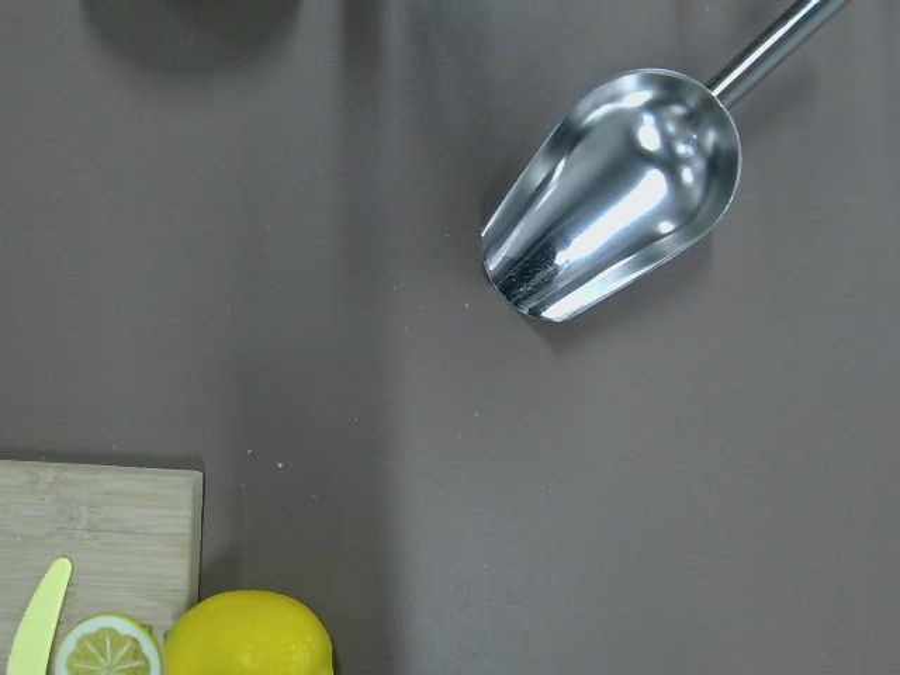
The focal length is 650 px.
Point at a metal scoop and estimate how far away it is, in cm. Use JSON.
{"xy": [633, 179], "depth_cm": 35.7}
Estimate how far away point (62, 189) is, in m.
0.390
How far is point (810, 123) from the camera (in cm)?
37.9
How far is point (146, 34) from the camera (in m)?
0.392
